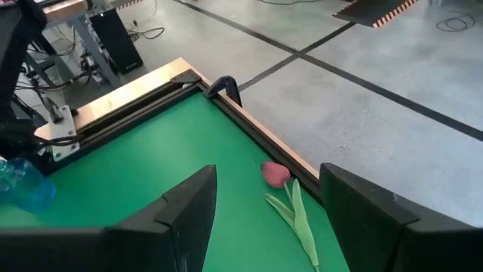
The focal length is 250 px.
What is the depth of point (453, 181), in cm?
115.9
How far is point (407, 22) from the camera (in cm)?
215.0
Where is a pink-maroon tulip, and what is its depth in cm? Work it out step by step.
Pixel: (275, 173)
Endpoints: (262, 164), (286, 181)
Apparent span = √((286 − 262)² + (181 − 164)²) = 29 px
True span ≈ 4.4 cm
Distance from the camera = focal length × true span / apparent span = 250 × 4.4 / 29 = 37.9 cm
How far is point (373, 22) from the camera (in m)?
2.229
